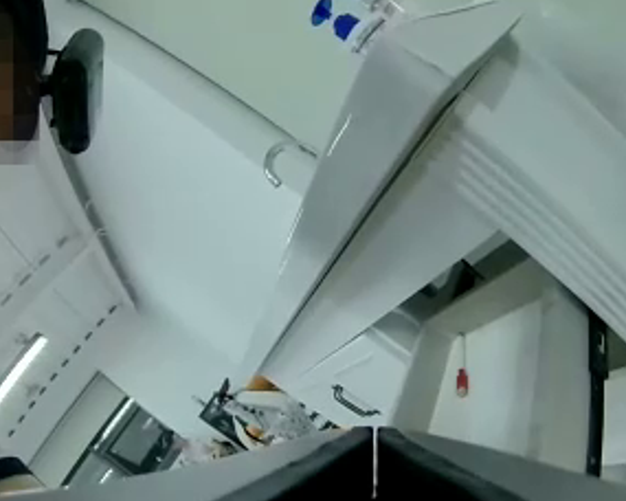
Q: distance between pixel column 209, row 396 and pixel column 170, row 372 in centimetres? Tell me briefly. Around 49.2 centimeters.
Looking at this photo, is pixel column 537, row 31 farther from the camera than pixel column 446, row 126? Yep.
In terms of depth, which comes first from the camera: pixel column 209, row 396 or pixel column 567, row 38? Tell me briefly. Pixel column 567, row 38 is closest.
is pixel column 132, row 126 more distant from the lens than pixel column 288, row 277 Yep.
